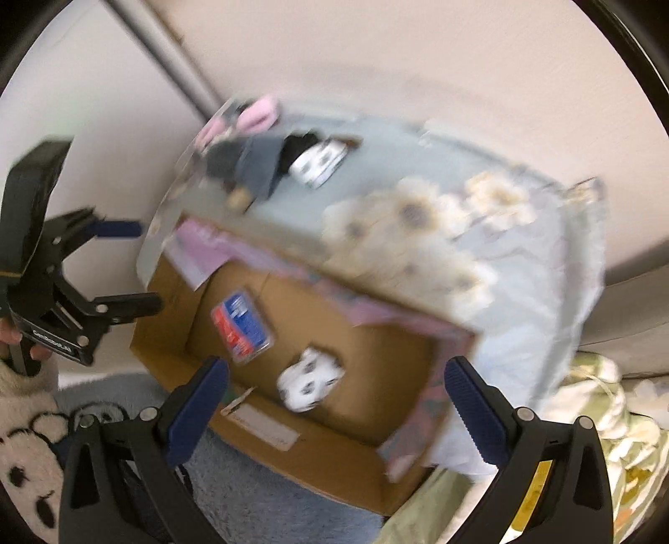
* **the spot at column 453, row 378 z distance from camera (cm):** 9.6
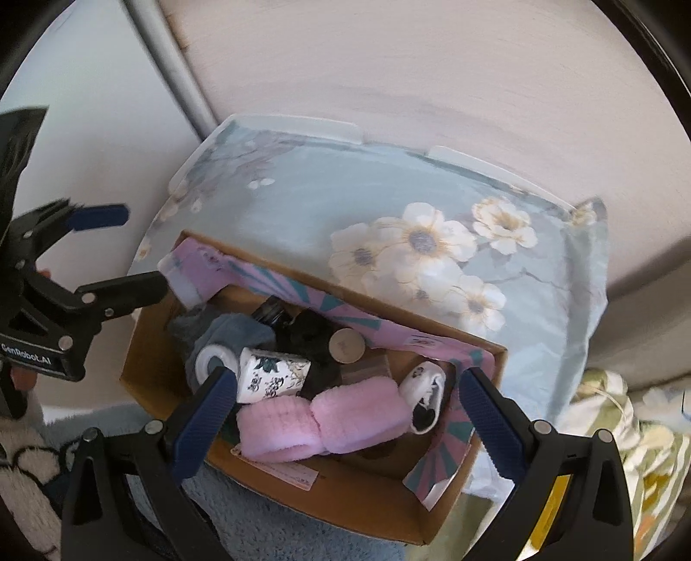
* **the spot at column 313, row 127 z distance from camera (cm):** 36.6
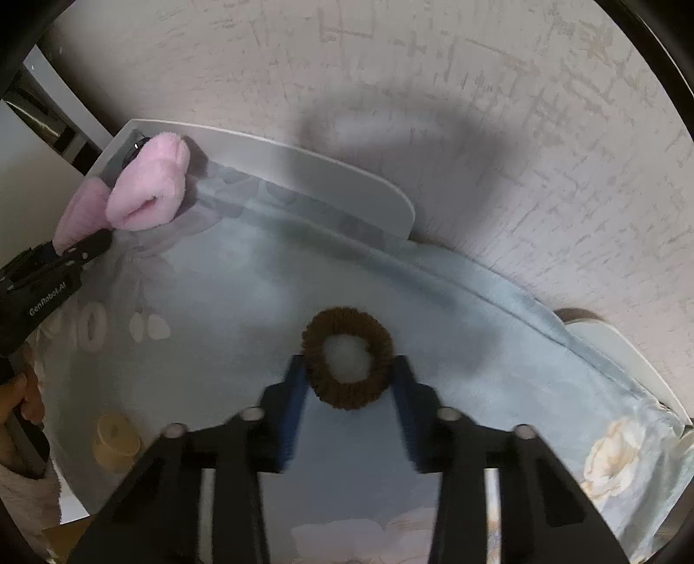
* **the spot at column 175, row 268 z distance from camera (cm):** 14.6
